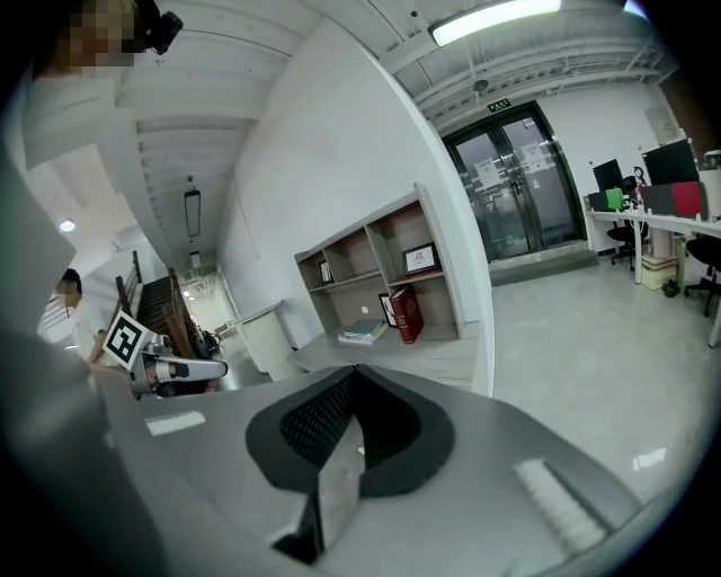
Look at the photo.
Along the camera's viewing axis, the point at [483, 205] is 2.43 m out.
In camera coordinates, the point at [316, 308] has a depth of 1.27 m.
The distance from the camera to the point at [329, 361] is 0.91 m.
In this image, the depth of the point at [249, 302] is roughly 2.89 m.
